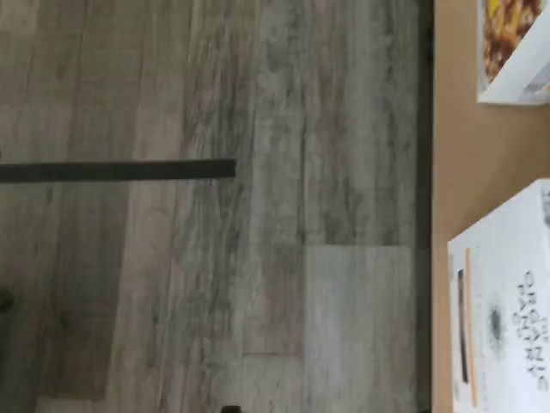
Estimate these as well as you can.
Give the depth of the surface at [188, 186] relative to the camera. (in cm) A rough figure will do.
49
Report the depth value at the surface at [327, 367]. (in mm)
448
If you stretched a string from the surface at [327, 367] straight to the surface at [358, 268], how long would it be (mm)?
90
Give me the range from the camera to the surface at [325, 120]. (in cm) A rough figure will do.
49
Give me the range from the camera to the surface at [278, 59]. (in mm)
508
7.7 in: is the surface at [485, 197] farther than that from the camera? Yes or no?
yes
